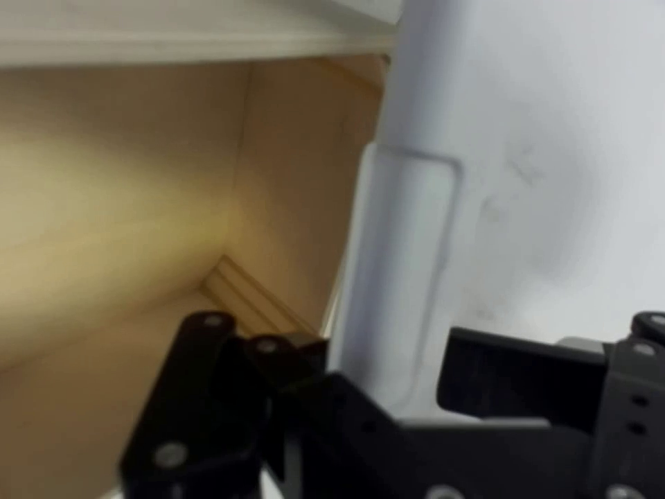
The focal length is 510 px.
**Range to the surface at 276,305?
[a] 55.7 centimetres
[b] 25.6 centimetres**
[b] 25.6 centimetres

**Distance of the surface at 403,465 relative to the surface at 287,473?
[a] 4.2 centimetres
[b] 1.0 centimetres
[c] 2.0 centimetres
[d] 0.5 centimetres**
[a] 4.2 centimetres

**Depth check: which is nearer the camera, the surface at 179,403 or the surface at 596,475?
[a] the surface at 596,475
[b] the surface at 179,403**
[a] the surface at 596,475

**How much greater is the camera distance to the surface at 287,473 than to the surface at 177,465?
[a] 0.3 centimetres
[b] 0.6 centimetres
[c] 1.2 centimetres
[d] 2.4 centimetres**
[d] 2.4 centimetres

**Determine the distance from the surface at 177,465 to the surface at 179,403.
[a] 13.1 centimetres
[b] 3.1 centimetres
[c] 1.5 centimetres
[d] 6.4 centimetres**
[c] 1.5 centimetres

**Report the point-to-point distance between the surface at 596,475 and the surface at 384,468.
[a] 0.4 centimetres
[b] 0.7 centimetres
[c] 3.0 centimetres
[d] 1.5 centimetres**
[c] 3.0 centimetres

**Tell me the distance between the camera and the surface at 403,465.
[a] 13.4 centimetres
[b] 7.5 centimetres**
[b] 7.5 centimetres

